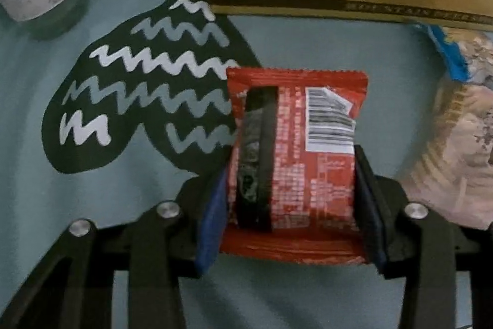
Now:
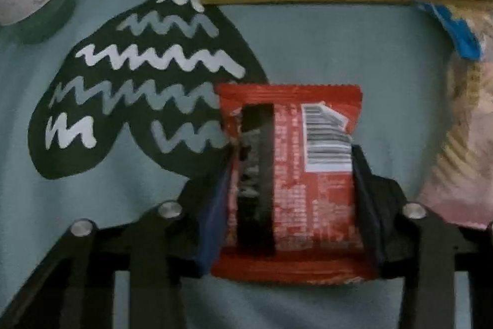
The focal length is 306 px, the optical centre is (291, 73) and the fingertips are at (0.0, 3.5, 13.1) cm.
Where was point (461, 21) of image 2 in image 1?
[453, 44]
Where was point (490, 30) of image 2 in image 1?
[480, 54]
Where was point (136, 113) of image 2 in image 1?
[151, 114]
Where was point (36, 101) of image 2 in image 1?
[50, 97]
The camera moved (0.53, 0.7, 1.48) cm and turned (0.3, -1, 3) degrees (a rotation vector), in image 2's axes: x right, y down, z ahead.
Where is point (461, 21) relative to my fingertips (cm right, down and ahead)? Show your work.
Match in image 1: (453, 44)
Lens distortion: too large to triangulate
Depth by eye: about 15.1 cm
Right of the camera: about 9.5 cm
Down from the camera: about -2.9 cm
From the fingertips = (right, down, depth) - fingertips = (9.5, -2.9, 15.1) - (0.0, 3.5, 13.1) = (9.5, -6.4, 2.0) cm
Would the fingertips close on that exact spot? no
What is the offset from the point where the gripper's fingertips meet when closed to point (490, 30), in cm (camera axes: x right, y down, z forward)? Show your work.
Match in image 1: (480, 54)
Lens distortion: too large to triangulate
Depth by eye: about 14.0 cm
Right of the camera: about 10.9 cm
Down from the camera: about -2.3 cm
From the fingertips = (right, down, depth) - fingertips = (10.9, -2.3, 14.0) - (0.0, 3.5, 13.1) = (10.9, -5.8, 0.9) cm
Would the fingertips close on that exact spot? no
